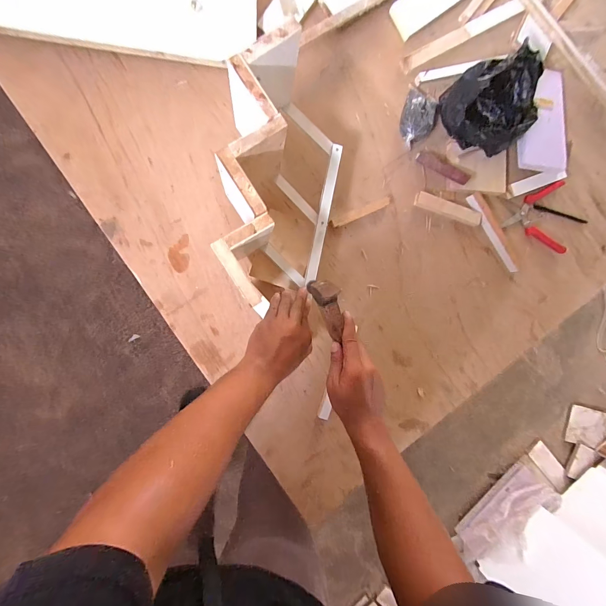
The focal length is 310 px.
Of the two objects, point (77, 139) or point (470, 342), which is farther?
point (470, 342)

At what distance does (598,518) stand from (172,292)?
81.91 inches

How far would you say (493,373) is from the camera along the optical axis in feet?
2.080

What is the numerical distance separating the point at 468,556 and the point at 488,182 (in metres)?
1.489

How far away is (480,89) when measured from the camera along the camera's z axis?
1.804ft

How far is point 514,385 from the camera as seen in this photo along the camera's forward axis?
4.882 feet

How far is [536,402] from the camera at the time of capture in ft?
4.853

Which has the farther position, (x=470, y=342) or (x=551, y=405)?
(x=551, y=405)

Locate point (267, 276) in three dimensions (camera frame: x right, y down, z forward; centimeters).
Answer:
(-6.4, -4.8, 55.7)

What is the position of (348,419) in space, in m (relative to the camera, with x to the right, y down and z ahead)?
(0.066, 0.167, 0.441)

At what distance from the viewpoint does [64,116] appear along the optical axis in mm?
495

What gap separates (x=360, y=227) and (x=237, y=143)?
29.4cm

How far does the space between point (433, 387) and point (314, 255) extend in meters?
0.358

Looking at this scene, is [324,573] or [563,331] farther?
[563,331]

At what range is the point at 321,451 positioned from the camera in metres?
0.577

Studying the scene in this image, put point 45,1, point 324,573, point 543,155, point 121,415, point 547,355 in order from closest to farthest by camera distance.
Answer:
1. point 45,1
2. point 543,155
3. point 121,415
4. point 324,573
5. point 547,355

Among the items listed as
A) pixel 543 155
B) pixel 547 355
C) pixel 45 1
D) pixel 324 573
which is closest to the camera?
pixel 45 1

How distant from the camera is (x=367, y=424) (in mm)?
433

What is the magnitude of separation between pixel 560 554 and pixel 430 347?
135.1 cm

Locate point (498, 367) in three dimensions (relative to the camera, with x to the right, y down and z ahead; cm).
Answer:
(40.4, 13.3, 63.6)

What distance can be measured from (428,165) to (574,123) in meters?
0.356

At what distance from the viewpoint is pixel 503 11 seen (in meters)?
0.615

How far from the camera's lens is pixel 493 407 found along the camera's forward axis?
1481 mm
